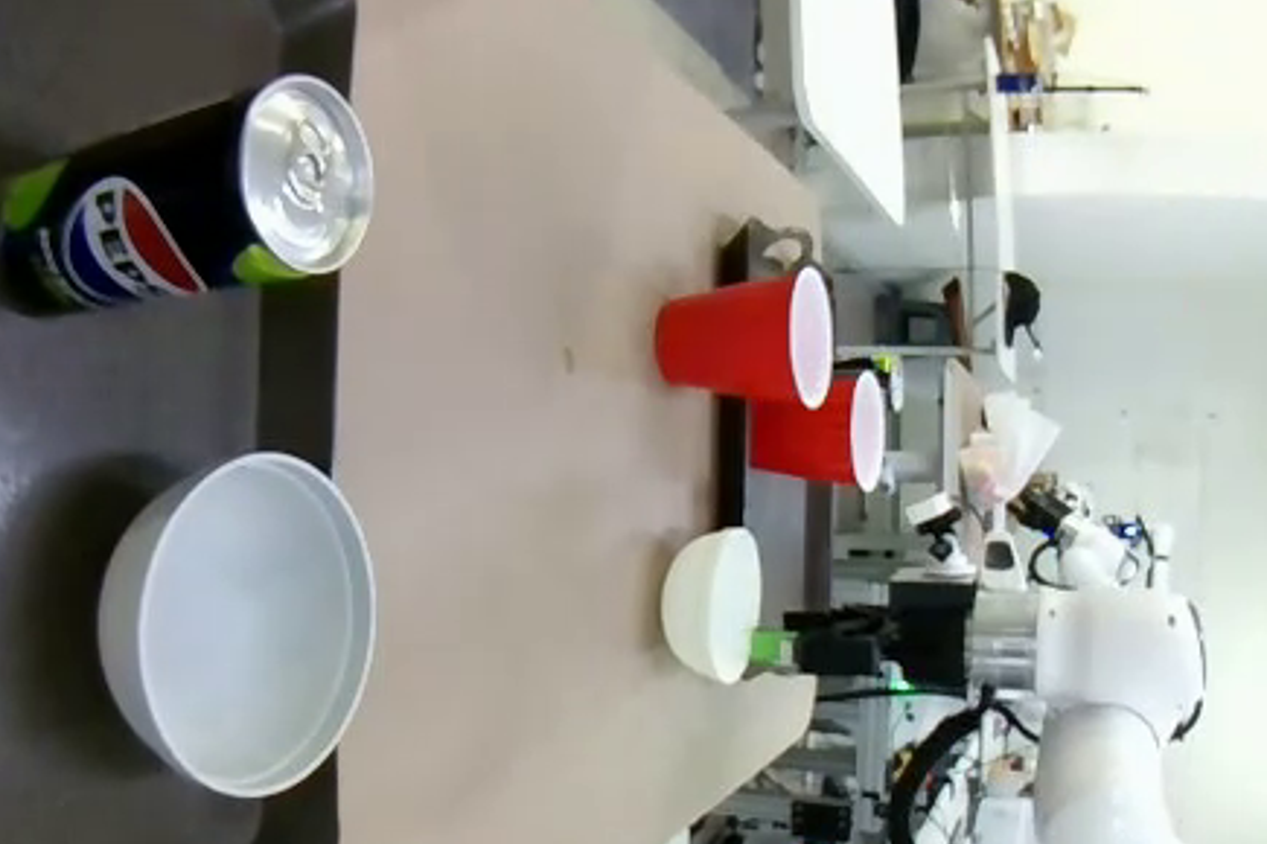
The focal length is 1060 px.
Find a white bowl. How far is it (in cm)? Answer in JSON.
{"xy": [234, 621], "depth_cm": 36.6}
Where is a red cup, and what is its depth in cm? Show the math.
Position in the image: (747, 339)
Endpoints: (656, 337), (831, 337)
Size in pixels = 831 - 656 = 175 px
True size ~ 12.4 cm
Depth = focal length * true size / size in pixels = 1060 * 12.4 / 175 = 75.1 cm
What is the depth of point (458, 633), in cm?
53.1
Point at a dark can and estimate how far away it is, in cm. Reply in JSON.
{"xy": [234, 193], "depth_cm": 22.6}
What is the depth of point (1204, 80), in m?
3.29
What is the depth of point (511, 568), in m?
0.57
